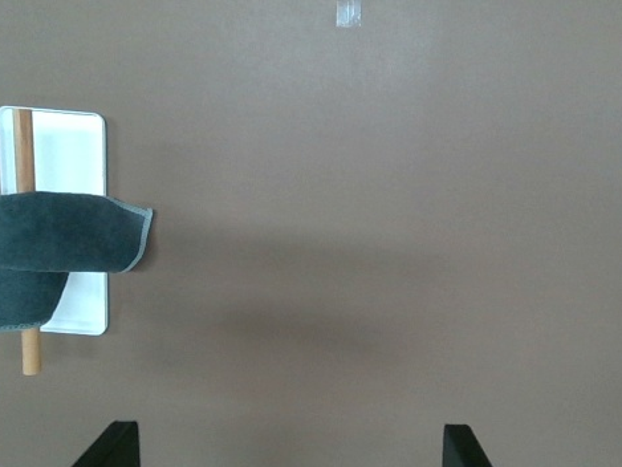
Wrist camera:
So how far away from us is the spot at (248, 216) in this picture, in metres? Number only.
0.549
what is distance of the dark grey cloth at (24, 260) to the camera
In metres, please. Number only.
0.436
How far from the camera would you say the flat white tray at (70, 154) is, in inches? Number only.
21.0
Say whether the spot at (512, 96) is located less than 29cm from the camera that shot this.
no
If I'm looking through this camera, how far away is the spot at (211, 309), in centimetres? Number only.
57.2
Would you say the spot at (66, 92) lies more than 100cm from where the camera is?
no
